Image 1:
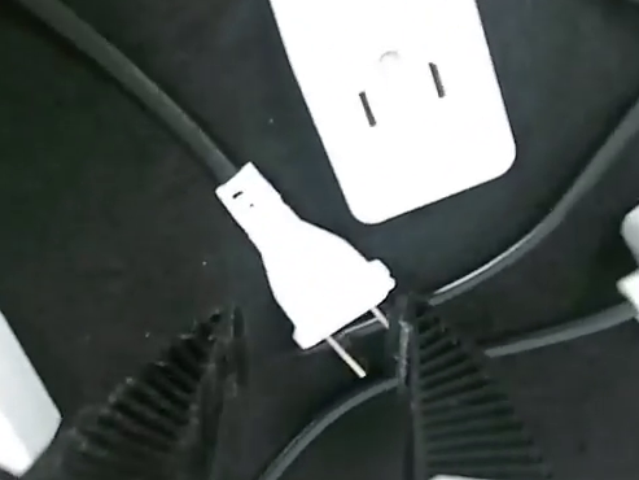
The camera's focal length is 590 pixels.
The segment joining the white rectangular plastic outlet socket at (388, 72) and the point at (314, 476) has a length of 11.3 cm.
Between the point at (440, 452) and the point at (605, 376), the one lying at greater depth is the point at (605, 376).
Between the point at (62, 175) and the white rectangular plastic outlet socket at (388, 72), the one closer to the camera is the white rectangular plastic outlet socket at (388, 72).
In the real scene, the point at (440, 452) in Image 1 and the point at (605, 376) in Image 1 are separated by 8.7 cm, point to point.
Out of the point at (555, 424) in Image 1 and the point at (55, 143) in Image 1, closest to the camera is the point at (55, 143) in Image 1.
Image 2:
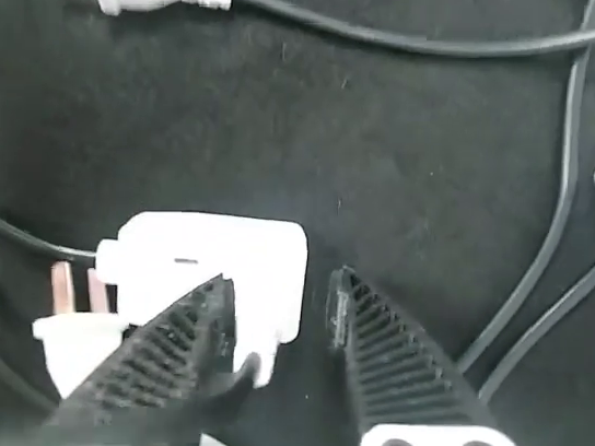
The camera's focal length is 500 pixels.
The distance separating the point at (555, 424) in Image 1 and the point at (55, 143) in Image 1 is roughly 14.2 cm.
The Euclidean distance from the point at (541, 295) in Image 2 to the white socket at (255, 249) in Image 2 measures 8.8 cm.
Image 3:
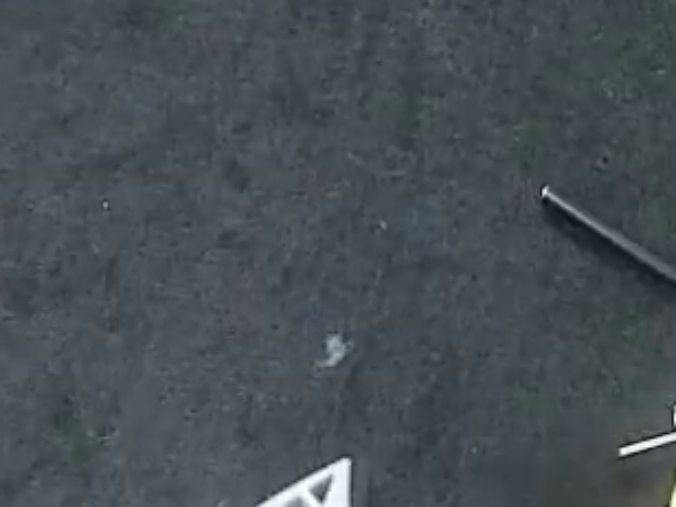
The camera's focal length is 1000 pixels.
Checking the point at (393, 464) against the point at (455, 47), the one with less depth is the point at (393, 464).
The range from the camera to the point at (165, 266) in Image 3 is 20.2 cm.
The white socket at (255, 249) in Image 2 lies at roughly 13.1 cm from the camera.
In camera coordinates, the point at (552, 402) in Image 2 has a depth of 15.0 cm.
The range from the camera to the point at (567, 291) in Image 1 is 14.4 cm.
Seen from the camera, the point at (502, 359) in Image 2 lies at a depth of 15.0 cm.
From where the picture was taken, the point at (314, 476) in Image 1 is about 16.3 cm away.
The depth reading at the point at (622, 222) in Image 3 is 19.9 cm.
